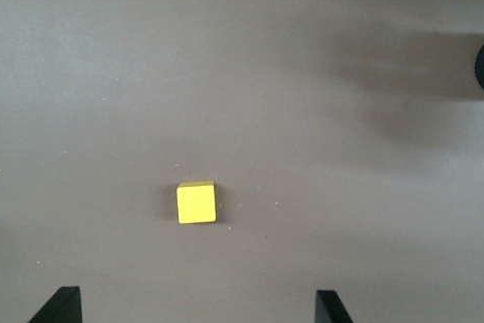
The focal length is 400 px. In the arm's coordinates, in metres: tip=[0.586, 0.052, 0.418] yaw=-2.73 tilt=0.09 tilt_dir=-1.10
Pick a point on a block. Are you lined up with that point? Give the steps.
Block: pixel (196, 203)
Where the gripper would land: (220, 186)
Error right in the image ≈ -0.030 m
Error up in the image ≈ -0.017 m
Image right, in the arm's axes = (cos(yaw), sin(yaw)) = (cos(-2.73), sin(-2.73)) = (-0.916, -0.400)
Image up, in the arm's axes = (-sin(yaw), cos(yaw)) = (0.400, -0.916)
Move = error right × image right + error up × image up = -0.030 × (-0.916, -0.400) + (-0.017) × (0.400, -0.916) = (0.021, 0.028) m
Goal = tip + move = (0.586, 0.052) + (0.021, 0.028) = (0.607, 0.080) m
Distance to move = √(0.021² + 0.028²) = 0.035 m
Lined up (within 0.02 m)? 0.035 ≥ 0.02, so no
